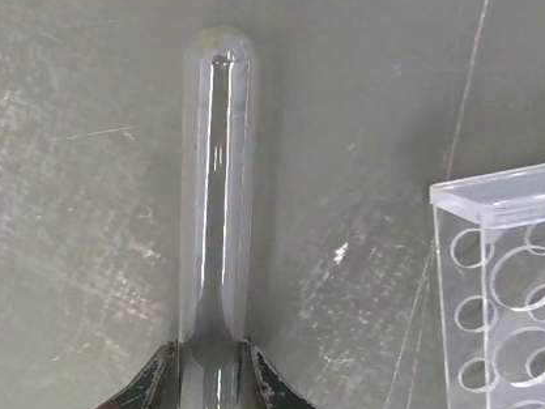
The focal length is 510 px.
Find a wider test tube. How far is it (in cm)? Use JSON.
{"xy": [218, 69], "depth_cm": 12.7}
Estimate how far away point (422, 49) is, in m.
0.125
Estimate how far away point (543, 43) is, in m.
0.123
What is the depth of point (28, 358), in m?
0.155
